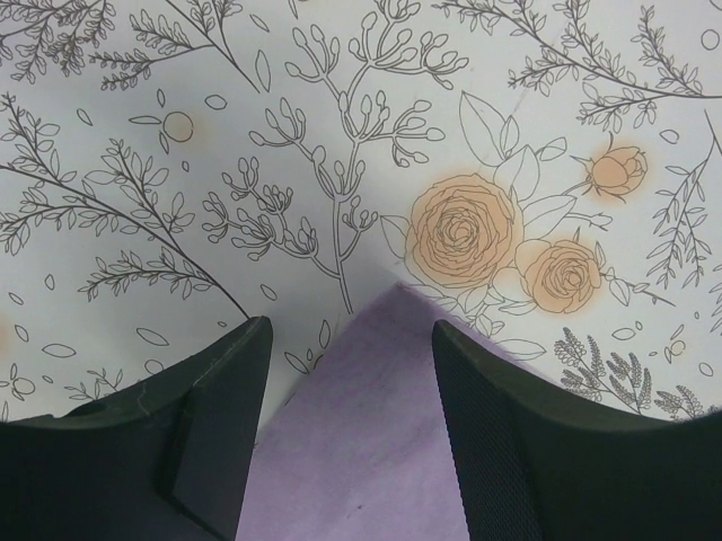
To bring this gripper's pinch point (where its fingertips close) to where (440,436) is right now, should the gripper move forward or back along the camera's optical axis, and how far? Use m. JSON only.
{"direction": "forward", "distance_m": 0.019}

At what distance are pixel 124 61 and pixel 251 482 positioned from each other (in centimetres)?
15.0

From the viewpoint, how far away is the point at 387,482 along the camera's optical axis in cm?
17.2

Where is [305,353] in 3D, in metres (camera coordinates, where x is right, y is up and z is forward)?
(-0.016, -0.028, 0.156)

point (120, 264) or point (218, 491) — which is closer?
point (218, 491)

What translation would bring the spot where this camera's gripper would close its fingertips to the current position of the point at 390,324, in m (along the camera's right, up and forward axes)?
(0.015, 0.001, 0.006)

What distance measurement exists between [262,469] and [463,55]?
0.524 ft

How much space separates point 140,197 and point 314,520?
5.38 inches

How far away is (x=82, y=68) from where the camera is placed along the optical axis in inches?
5.06

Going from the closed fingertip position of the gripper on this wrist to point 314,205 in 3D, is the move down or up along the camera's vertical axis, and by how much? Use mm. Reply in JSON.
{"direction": "up", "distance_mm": 40}

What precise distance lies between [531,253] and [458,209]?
0.031 meters

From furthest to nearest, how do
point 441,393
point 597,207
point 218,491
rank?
point 597,207 → point 441,393 → point 218,491

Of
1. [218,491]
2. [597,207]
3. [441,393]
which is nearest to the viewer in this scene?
[218,491]

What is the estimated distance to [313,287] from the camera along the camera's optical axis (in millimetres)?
150

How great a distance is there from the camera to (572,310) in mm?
159

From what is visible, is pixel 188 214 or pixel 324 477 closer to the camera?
pixel 188 214

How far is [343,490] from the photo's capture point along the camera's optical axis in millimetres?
171

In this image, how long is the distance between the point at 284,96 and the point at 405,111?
38 mm

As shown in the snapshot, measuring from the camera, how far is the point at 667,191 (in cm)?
15.0

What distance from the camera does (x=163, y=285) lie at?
0.146 m

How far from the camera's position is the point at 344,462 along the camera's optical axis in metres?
0.168

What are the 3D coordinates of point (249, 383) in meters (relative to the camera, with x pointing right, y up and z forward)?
(-0.028, -0.030, 0.121)

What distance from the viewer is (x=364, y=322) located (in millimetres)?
155

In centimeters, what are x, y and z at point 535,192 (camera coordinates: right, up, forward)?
(6.1, 2.8, 14.7)

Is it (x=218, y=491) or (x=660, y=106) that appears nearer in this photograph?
(x=218, y=491)

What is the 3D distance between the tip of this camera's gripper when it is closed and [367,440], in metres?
0.048

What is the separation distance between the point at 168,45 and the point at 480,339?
13.9 centimetres
